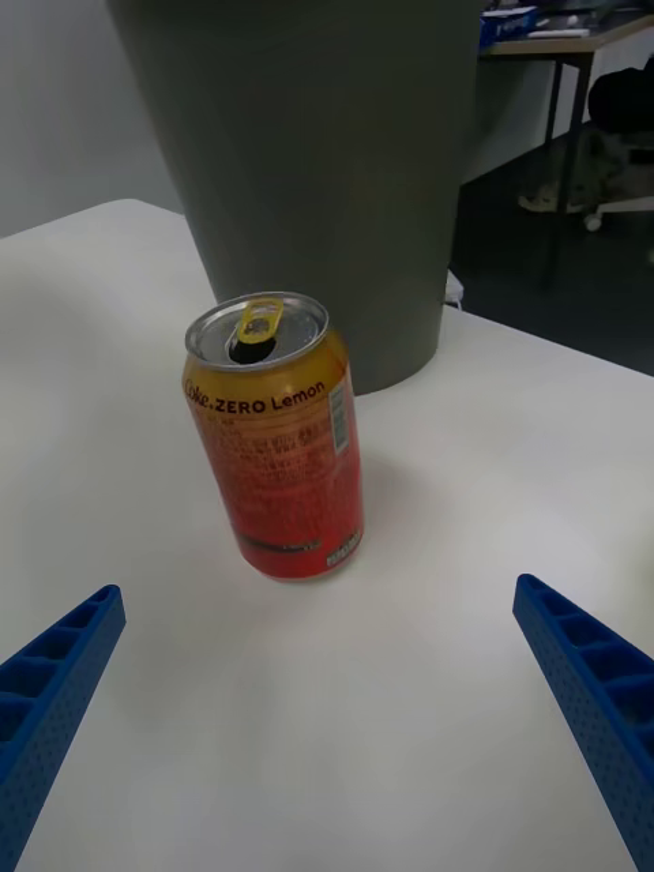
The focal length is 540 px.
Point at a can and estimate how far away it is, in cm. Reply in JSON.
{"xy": [277, 436], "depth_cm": 19.5}
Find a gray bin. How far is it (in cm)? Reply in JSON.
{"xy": [329, 165], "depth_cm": 26.5}
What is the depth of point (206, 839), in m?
0.187
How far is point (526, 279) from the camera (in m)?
1.898
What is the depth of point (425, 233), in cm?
31.1
